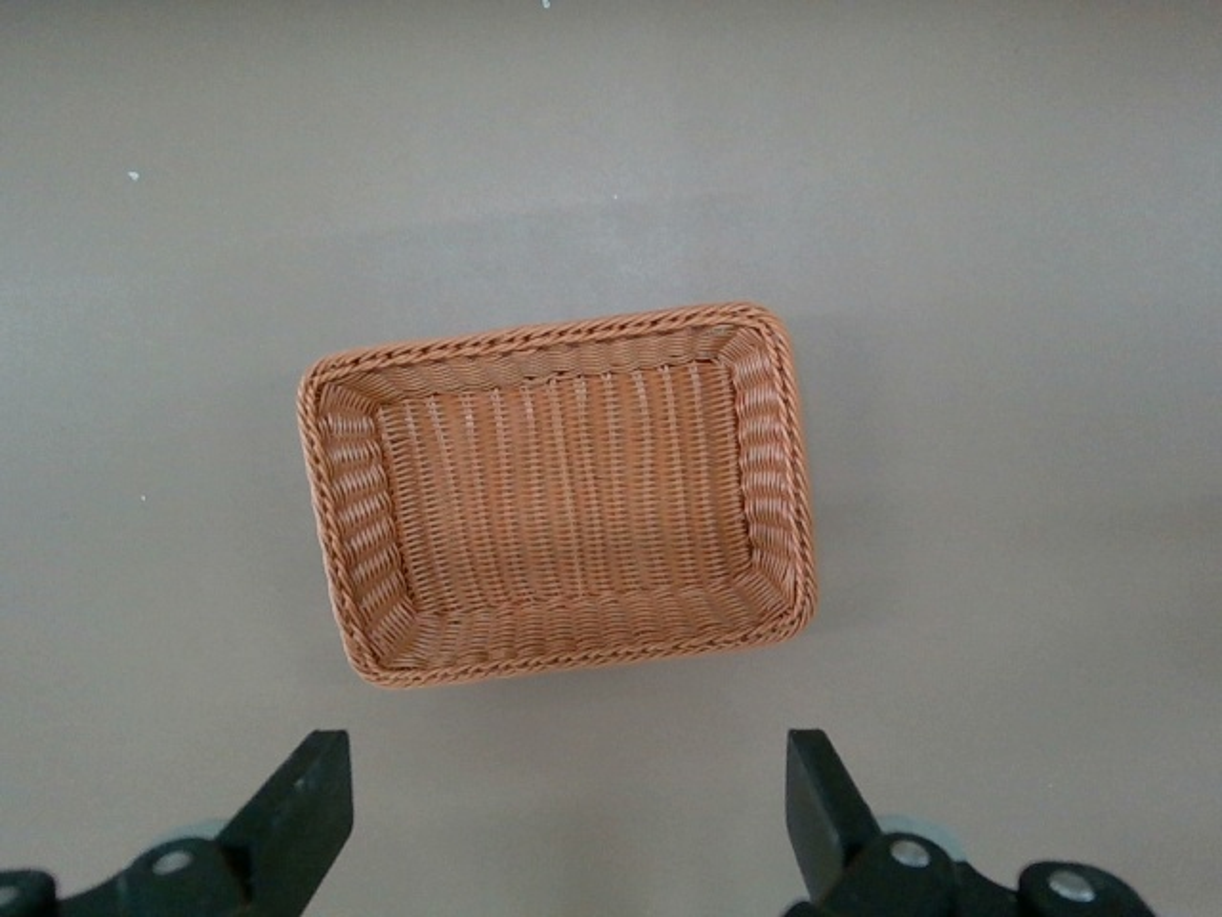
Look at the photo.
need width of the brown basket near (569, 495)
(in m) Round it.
0.33 m
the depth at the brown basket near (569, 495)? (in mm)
568 mm
